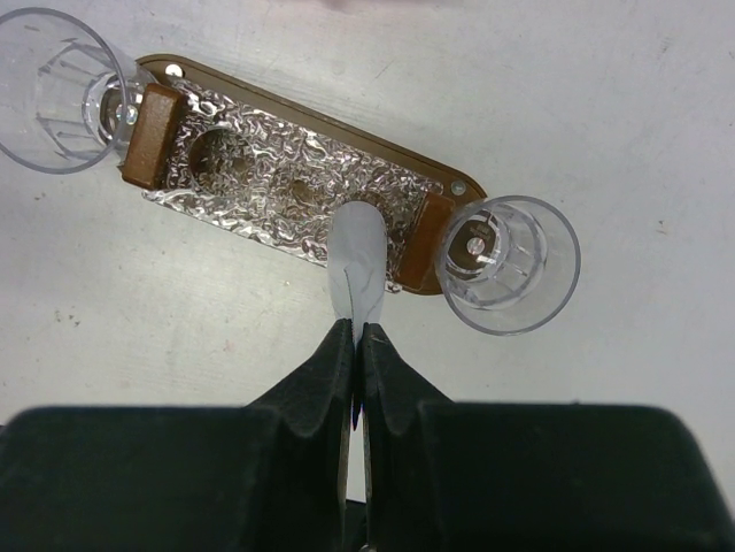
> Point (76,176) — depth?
0.360 m.
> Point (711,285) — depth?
0.389 m.
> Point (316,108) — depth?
0.352 m.
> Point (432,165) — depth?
0.341 m.
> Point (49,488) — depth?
0.030 m.
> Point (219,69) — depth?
0.345 m.
